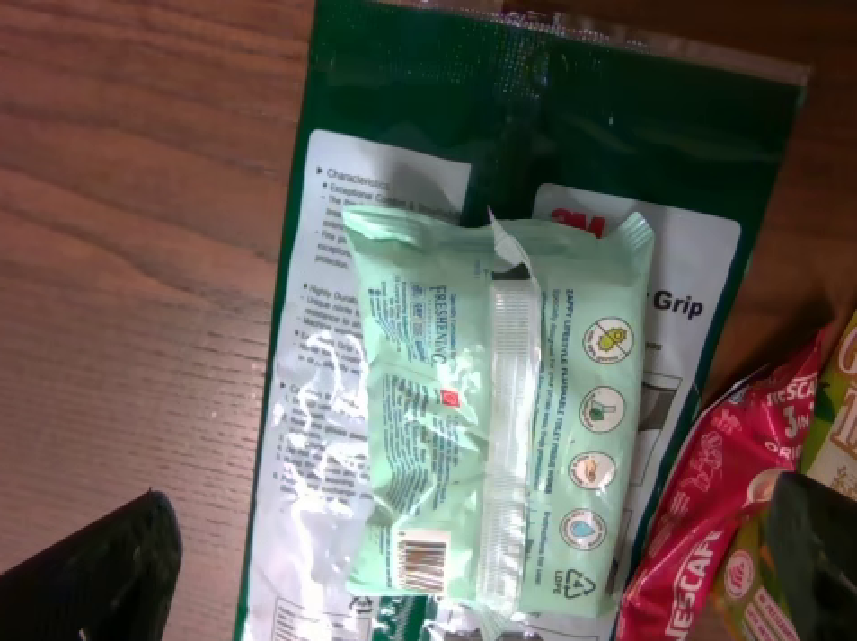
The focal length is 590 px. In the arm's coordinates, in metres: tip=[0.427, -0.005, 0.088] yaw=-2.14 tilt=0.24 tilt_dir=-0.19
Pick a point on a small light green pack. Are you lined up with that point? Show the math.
Small light green pack: pixel (503, 304)
Going straight down, the gripper lands at: (481, 408)
Error right in the image ≈ 0.005 m
Error up in the image ≈ 0.028 m
Image right, in the arm's axes = (cos(yaw), sin(yaw)) = (cos(-2.14), sin(-2.14)) = (-0.539, -0.842)
Image up, in the arm's axes = (-sin(yaw), cos(yaw)) = (0.842, -0.539)
Move = error right × image right + error up × image up = 0.005 × (-0.539, -0.842) + 0.028 × (0.842, -0.539) = (0.021, -0.019) m
Target = tip + move = (0.427, -0.005) + (0.021, -0.019) = (0.448, -0.024) m
Distance to move = √(0.021² + (-0.019)²) = 0.028 m
Lined up (within 0.02 m)? 0.028 ≥ 0.02, so no
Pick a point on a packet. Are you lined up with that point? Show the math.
Packet: pixel (746, 437)
Going straight down, the gripper lands at: (481, 408)
Error right in the image ≈ 0.077 m
Error up in the image ≈ -0.015 m
Image right, in the arm's axes = (cos(yaw), sin(yaw)) = (cos(-2.14), sin(-2.14)) = (-0.539, -0.842)
Image up, in the arm's axes = (-sin(yaw), cos(yaw)) = (0.842, -0.539)
Move = error right × image right + error up × image up = 0.077 × (-0.539, -0.842) + (-0.015) × (0.842, -0.539) = (-0.054, -0.057) m
Target = tip + move = (0.427, -0.005) + (-0.054, -0.057) = (0.373, -0.062) m
Distance to move = √((-0.054)² + (-0.057)²) = 0.079 m
Lined up (within 0.02 m)? 0.079 ≥ 0.02, so no
